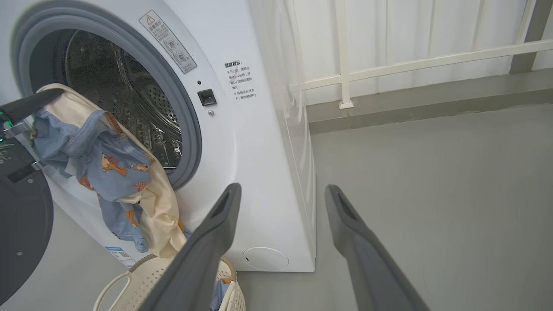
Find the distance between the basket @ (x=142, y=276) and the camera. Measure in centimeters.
I'd estimate 48.0 centimeters.
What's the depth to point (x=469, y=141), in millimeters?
705 millimeters.
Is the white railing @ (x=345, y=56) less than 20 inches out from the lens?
No.
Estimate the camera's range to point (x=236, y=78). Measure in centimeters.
25.2 centimeters, roughly.
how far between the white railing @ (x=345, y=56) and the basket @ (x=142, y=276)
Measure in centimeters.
About 96.0 centimeters apart.
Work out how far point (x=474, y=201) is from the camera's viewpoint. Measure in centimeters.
Close to 52.6 centimeters.
